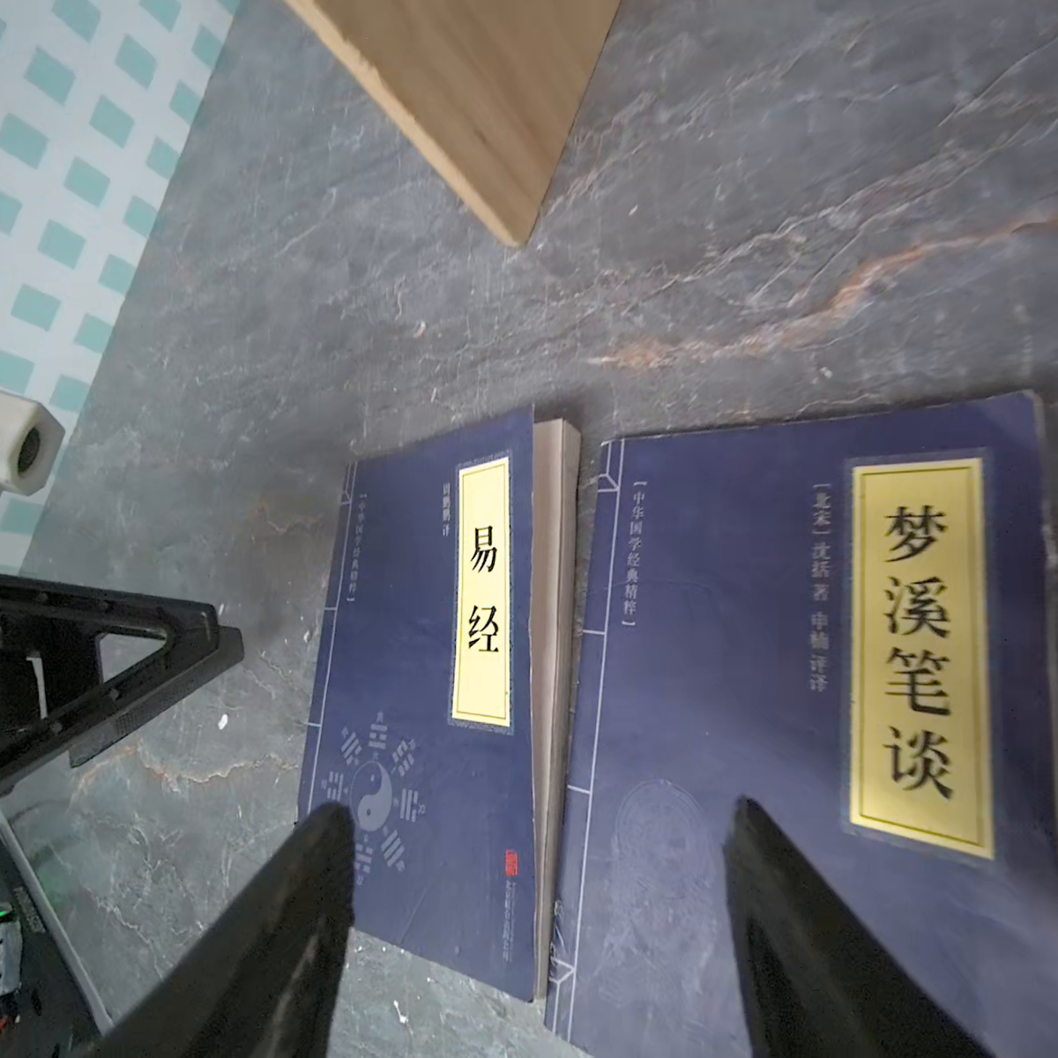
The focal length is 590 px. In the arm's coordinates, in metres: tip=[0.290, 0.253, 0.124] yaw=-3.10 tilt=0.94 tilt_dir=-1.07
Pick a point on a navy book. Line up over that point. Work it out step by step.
Navy book: at (814, 626)
Spot straight below the gripper: (714, 789)
Gap right in the picture ≈ 0.035 m
Gap up in the picture ≈ 0.044 m
Picture right, in the arm's axes = (cos(yaw), sin(yaw)) = (cos(-3.10), sin(-3.10)) = (-0.999, -0.042)
Picture up, in the arm's axes = (-sin(yaw), cos(yaw)) = (0.042, -0.999)
Move = gap right × picture right + gap up × picture up = 0.035 × (-0.999, -0.042) + 0.044 × (0.042, -0.999) = (-0.033, -0.045) m
Goal = tip + move = (0.290, 0.253) + (-0.033, -0.045) = (0.257, 0.208) m
Length of the move = √((-0.033)² + (-0.045)²) = 0.056 m
Already lined up (within 0.02 m)? 0.056 ≥ 0.02, so no
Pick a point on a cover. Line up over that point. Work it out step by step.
Cover: at (420, 755)
Spot straight below the gripper: (714, 789)
Gap right in the picture ≈ -0.114 m
Gap up in the picture ≈ 0.009 m
Picture right, in the arm's axes = (cos(yaw), sin(yaw)) = (cos(-3.10), sin(-3.10)) = (-0.999, -0.042)
Picture up, in the arm's axes = (-sin(yaw), cos(yaw)) = (0.042, -0.999)
Move = gap right × picture right + gap up × picture up = -0.114 × (-0.999, -0.042) + 0.009 × (0.042, -0.999) = (0.114, -0.004) m
Goal = tip + move = (0.290, 0.253) + (0.114, -0.004) = (0.404, 0.249) m
Length of the move = √(0.114² + (-0.004)²) = 0.114 m
Already lined up (within 0.02 m)? 0.114 ≥ 0.02, so no
